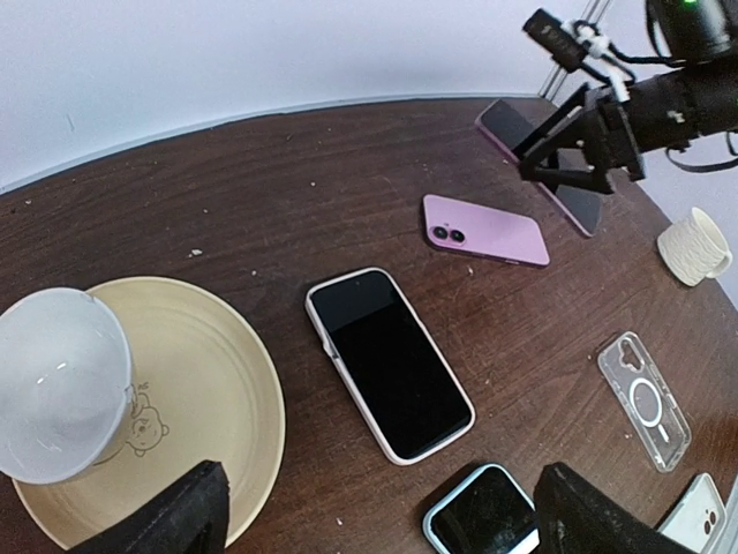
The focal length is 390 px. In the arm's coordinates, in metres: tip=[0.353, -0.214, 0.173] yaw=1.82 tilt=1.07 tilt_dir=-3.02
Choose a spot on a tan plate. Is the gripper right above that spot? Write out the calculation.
Tan plate: at (211, 404)
Spot straight below the gripper: (323, 515)
Error right in the picture ≈ -0.081 m
Error up in the picture ≈ 0.064 m
Picture right, in the arm's axes = (cos(yaw), sin(yaw)) = (cos(1.82), sin(1.82)) = (-0.247, 0.969)
Picture up, in the arm's axes = (-sin(yaw), cos(yaw)) = (-0.969, -0.247)
Move = error right × picture right + error up × picture up = -0.081 × (-0.247, 0.969) + 0.064 × (-0.969, -0.247) = (-0.042, -0.094) m
Goal = tip + move = (0.353, -0.214) + (-0.042, -0.094) = (0.311, -0.308) m
Distance to move = √((-0.042)² + (-0.094)²) = 0.103 m
Lined up (within 0.02 m)? 0.103 ≥ 0.02, so no
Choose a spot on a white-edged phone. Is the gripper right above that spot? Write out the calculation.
White-edged phone: at (408, 395)
Spot straight below the gripper: (323, 515)
Error right in the picture ≈ 0.055 m
Error up in the picture ≈ 0.087 m
Picture right, in the arm's axes = (cos(yaw), sin(yaw)) = (cos(1.82), sin(1.82)) = (-0.247, 0.969)
Picture up, in the arm's axes = (-sin(yaw), cos(yaw)) = (-0.969, -0.247)
Move = error right × picture right + error up × picture up = 0.055 × (-0.247, 0.969) + 0.087 × (-0.969, -0.247) = (-0.098, 0.032) m
Goal = tip + move = (0.353, -0.214) + (-0.098, 0.032) = (0.255, -0.182) m
Distance to move = √((-0.098)² + 0.032²) = 0.103 m
Lined up (within 0.02 m)? 0.103 ≥ 0.02, so no
